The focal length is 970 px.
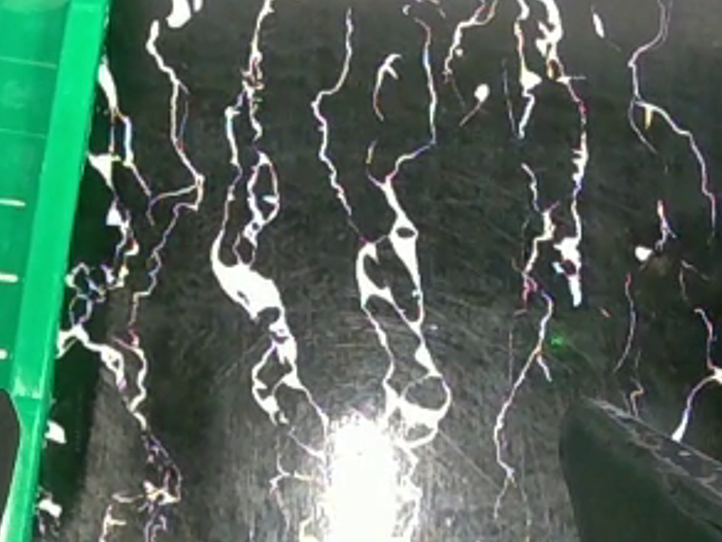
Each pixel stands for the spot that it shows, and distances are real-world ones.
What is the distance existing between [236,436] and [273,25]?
15.8cm

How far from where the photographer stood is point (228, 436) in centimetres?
34.7

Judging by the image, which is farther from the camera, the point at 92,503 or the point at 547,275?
the point at 547,275

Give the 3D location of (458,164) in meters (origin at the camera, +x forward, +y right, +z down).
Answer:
(0.381, 0.038, -0.041)

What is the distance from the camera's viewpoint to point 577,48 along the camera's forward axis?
15.71 inches

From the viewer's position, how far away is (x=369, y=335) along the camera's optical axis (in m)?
0.36

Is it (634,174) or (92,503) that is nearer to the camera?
(92,503)

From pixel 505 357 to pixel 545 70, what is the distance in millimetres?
117

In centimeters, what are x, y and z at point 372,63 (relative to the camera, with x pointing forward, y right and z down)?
(38.0, 0.4, -8.1)

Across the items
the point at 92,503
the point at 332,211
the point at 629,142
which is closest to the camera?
the point at 92,503

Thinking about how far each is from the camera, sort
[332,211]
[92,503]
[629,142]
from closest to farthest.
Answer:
[92,503] < [332,211] < [629,142]

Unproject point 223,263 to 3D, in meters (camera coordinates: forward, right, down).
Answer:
(0.356, -0.051, -0.003)

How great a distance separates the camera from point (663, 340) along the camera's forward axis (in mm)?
387

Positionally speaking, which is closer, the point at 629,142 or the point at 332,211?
the point at 332,211

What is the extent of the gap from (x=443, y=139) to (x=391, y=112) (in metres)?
0.02

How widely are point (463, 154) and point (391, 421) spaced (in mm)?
108

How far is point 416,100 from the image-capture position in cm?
38.2

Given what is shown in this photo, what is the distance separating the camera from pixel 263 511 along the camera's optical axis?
1.133ft

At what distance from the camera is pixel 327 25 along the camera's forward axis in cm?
37.9

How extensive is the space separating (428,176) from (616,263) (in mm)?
83

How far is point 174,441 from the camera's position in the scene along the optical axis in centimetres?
34.3

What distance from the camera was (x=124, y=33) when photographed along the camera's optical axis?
362mm

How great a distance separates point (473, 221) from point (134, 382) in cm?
14.3
